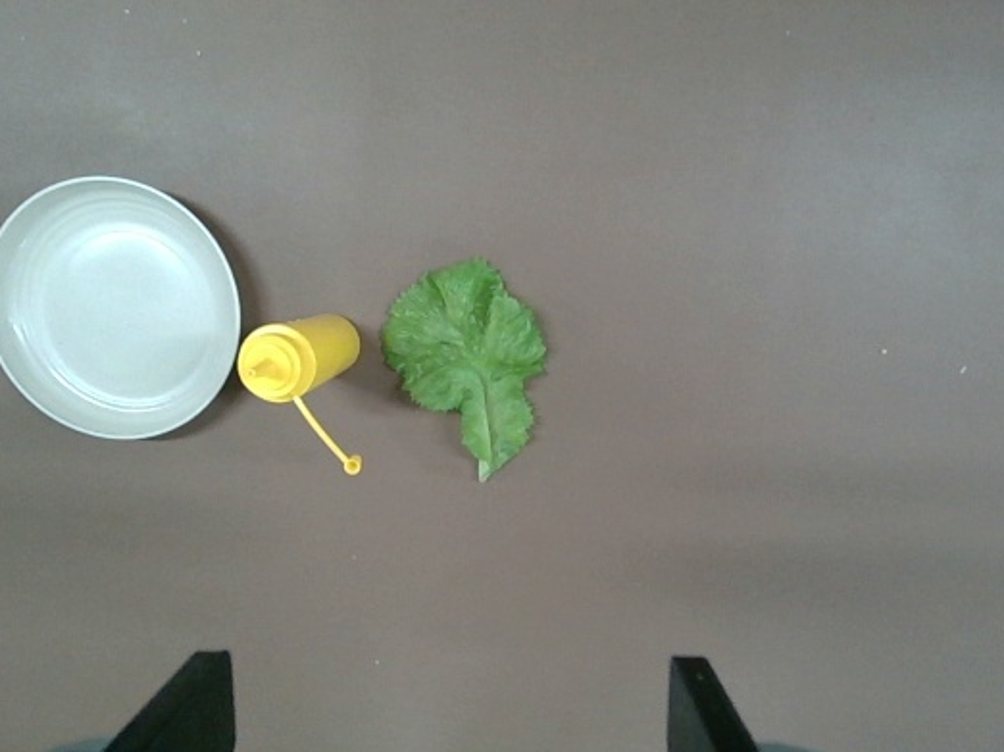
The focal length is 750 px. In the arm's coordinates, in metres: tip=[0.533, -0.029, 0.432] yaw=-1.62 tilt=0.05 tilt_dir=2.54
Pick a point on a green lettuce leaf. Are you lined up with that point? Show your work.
Green lettuce leaf: at (466, 347)
Going straight down, the gripper lands at: (501, 394)
Gap right in the image ≈ -0.026 m
Gap up in the image ≈ 0.038 m
Image right, in the arm's axes = (cos(yaw), sin(yaw)) = (cos(-1.62), sin(-1.62)) = (-0.049, -0.999)
Image up, in the arm's axes = (-sin(yaw), cos(yaw)) = (0.999, -0.049)
Move = gap right × image right + gap up × image up = -0.026 × (-0.049, -0.999) + 0.038 × (0.999, -0.049) = (0.039, 0.024) m
New position = tip + move = (0.533, -0.029) + (0.039, 0.024) = (0.572, -0.005) m
Length of the move = √(0.039² + 0.024²) = 0.046 m
Lined up (within 0.02 m)? 0.046 ≥ 0.02, so no
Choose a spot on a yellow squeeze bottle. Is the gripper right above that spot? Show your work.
Yellow squeeze bottle: at (295, 356)
Going straight down, the gripper lands at: (501, 394)
Gap right in the image ≈ -0.117 m
Gap up in the image ≈ 0.044 m
Image right, in the arm's axes = (cos(yaw), sin(yaw)) = (cos(-1.62), sin(-1.62)) = (-0.049, -0.999)
Image up, in the arm's axes = (-sin(yaw), cos(yaw)) = (0.999, -0.049)
Move = gap right × image right + gap up × image up = -0.117 × (-0.049, -0.999) + 0.044 × (0.999, -0.049) = (0.050, 0.115) m
New position = tip + move = (0.533, -0.029) + (0.050, 0.115) = (0.583, 0.086) m
Length of the move = √(0.050² + 0.115²) = 0.125 m
Lined up (within 0.02 m)? 0.125 ≥ 0.02, so no
